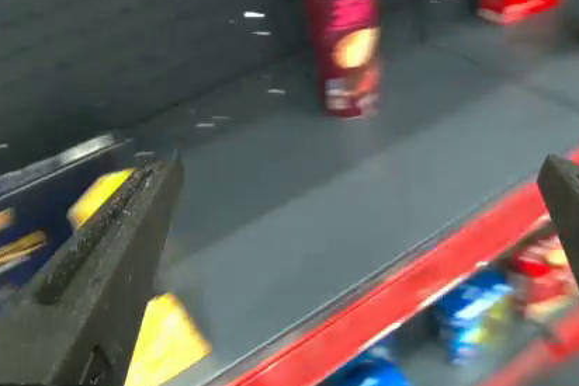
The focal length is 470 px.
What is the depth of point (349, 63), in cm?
48.0
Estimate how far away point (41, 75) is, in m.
0.413
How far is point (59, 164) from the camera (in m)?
0.359
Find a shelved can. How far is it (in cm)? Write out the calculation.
Position in the image: (346, 27)
Edges: (309, 27), (377, 22)
Size in pixels = sqrt((377 - 309)**2 + (27 - 22)**2) = 68 px
True size ~ 6.8 cm
Distance = focal length * true size / size in pixels = 470 * 6.8 / 68 = 47.0 cm
